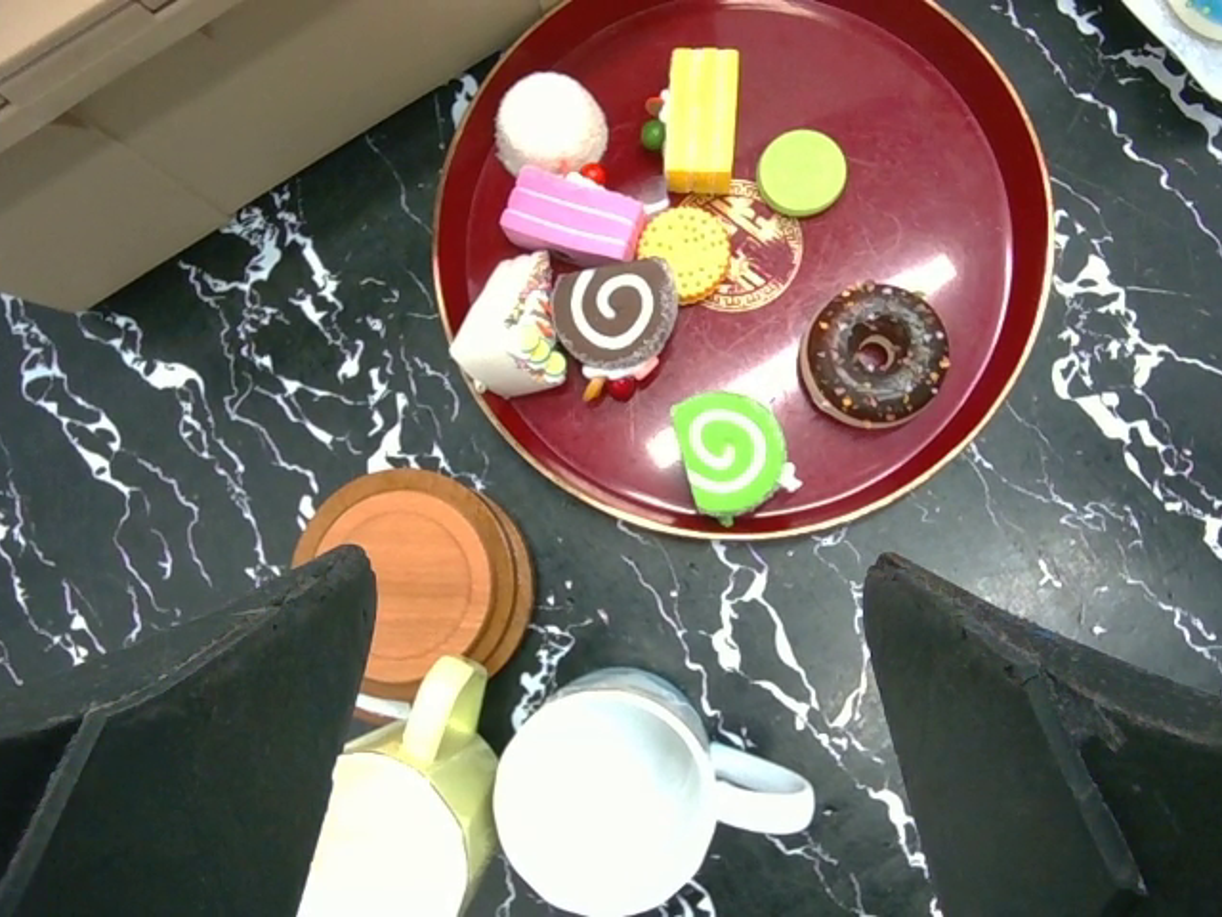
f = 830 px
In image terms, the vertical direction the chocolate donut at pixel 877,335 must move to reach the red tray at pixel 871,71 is up.
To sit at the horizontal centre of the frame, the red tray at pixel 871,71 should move left.
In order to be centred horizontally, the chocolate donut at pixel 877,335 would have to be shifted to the left.
